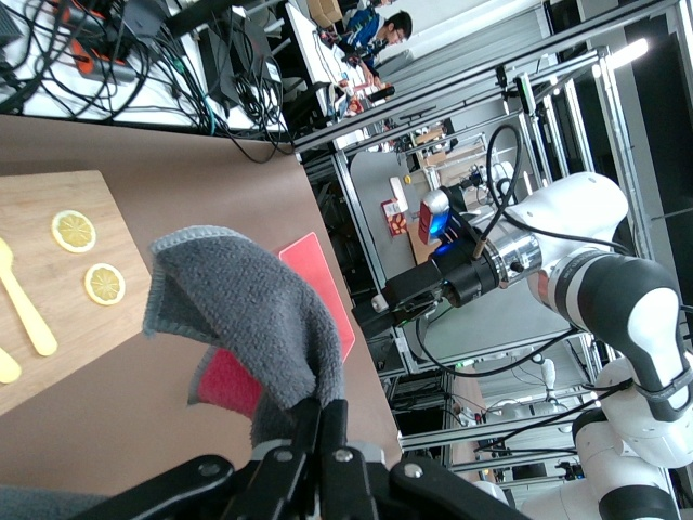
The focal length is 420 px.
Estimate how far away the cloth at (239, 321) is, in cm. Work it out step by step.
Real size: about 8.7 cm
Endpoints: (157, 239), (323, 405)
Size in the image = sqrt((323 - 157)^2 + (405 - 239)^2) = 235 px
Distance = focal length * real size / size in the image = 420 * 8.7 / 235 = 15.5 cm
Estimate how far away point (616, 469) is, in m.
0.524
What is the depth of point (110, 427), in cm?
54.5
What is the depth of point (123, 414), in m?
0.567
